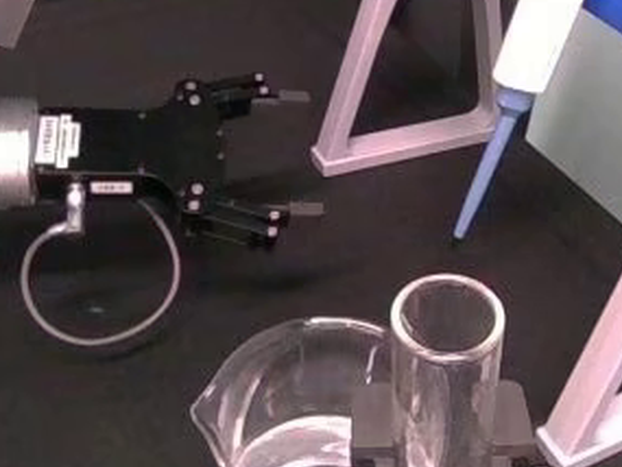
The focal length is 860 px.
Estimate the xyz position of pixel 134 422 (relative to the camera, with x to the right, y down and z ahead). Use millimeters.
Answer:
(-91, 97, 467)

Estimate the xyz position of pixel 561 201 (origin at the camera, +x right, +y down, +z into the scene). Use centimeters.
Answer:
(18.4, -2.3, 62.0)

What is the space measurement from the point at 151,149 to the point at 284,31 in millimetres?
382

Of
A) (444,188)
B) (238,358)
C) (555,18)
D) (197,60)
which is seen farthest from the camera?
(197,60)

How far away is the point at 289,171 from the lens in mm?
634

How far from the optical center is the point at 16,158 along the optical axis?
1.421ft

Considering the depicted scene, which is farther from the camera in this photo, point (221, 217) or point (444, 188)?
point (444, 188)

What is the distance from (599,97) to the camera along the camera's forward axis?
0.994 meters

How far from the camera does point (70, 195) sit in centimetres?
44.7

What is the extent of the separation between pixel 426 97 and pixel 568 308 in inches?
10.01

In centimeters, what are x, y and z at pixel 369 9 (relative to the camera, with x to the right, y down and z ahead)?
(4.0, -15.0, 56.4)

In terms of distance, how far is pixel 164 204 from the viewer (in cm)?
47.8

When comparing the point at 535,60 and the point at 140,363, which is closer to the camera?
the point at 535,60

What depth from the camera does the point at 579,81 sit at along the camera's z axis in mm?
1014

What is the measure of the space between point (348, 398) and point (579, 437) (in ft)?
0.414

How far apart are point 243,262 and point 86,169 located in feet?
0.475

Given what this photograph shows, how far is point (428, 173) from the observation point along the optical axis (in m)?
0.642

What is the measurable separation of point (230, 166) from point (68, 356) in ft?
0.646

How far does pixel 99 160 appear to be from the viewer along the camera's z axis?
44.9 cm

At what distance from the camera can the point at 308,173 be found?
634 millimetres

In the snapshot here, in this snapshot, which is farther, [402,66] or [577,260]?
[402,66]

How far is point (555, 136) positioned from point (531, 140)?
46 millimetres

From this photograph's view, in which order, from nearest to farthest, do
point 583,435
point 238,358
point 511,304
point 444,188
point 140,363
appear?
point 238,358
point 583,435
point 140,363
point 511,304
point 444,188
